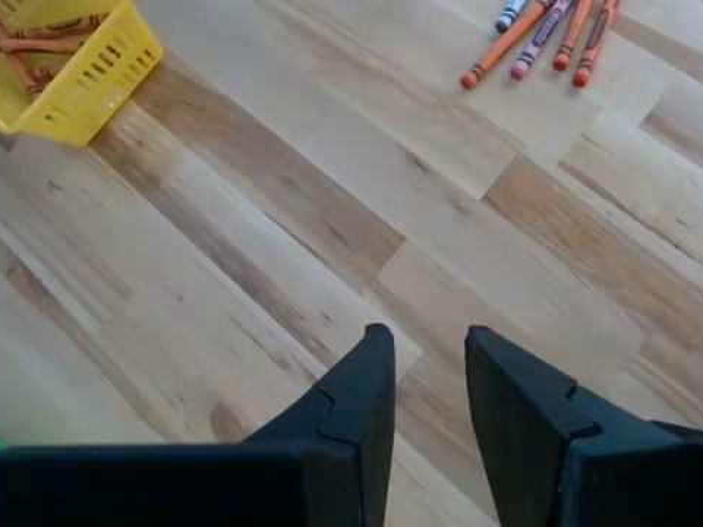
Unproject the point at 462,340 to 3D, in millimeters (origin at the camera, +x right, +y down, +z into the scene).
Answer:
(63, 43, 263)

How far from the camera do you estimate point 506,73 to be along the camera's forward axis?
286 millimetres

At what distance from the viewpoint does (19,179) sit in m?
0.36

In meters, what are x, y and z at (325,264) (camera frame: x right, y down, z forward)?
(-0.015, 0.000, 0.290)

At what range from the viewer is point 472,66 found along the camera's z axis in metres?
0.29

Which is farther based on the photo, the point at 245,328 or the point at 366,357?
the point at 245,328

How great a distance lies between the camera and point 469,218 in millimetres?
275

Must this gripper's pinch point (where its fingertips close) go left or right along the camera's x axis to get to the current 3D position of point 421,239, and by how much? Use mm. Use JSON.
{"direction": "right", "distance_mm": 22}

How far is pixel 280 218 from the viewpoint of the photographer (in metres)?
0.30

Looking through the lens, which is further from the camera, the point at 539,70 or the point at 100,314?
the point at 100,314

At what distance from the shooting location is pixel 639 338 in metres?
0.24

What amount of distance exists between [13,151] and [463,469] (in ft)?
1.23

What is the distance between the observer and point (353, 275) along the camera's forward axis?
0.935 feet

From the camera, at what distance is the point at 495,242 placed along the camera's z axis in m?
0.27

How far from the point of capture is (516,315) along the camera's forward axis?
10.18 inches

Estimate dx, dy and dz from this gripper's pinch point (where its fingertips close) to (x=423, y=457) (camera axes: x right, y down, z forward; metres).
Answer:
(0.020, 0.087, 0.148)

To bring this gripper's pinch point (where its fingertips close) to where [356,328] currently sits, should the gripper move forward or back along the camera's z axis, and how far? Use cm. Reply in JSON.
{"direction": "forward", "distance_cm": 17.1}

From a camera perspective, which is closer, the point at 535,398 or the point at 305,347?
the point at 535,398

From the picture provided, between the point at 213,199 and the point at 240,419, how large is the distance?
0.14 metres

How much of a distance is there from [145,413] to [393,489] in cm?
15.7

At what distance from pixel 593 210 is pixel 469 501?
0.17 m

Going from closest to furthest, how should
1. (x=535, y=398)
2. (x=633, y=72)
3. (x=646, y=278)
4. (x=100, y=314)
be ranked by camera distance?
(x=535, y=398)
(x=646, y=278)
(x=633, y=72)
(x=100, y=314)

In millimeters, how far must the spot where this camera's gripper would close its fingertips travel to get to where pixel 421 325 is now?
164

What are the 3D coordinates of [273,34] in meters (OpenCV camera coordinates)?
(-0.053, -0.158, 0.331)

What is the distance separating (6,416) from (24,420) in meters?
0.01

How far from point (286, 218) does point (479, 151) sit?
0.13 meters

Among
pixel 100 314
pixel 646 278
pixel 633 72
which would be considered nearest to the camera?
pixel 646 278
